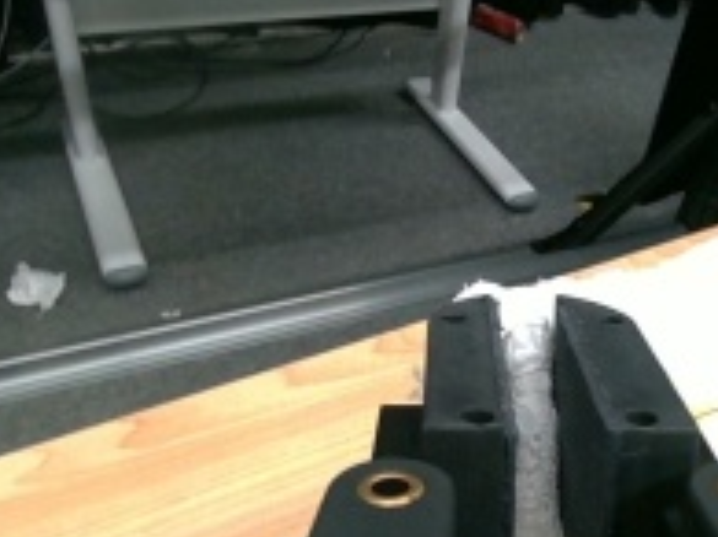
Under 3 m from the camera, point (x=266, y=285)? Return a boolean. true
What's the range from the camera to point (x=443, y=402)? about 0.08 m
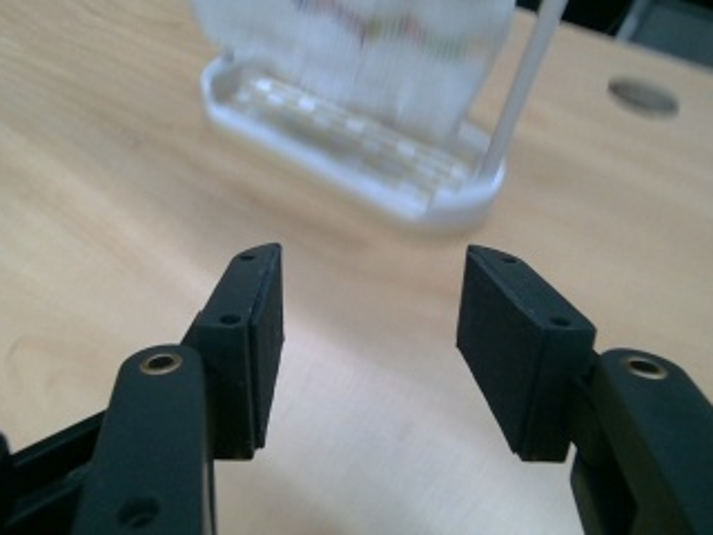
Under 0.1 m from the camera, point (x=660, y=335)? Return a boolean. false
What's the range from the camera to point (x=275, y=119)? about 0.25 m
